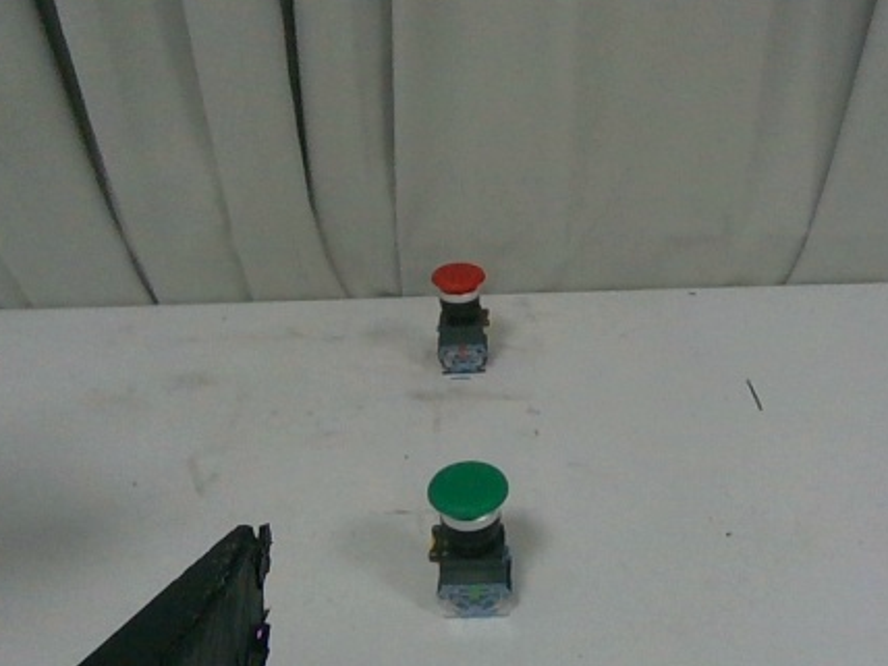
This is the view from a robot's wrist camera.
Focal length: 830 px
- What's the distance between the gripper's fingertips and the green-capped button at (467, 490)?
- It's 29 centimeters.
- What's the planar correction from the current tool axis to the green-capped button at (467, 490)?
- You'd move 3 centimeters to the left and 18 centimeters down.
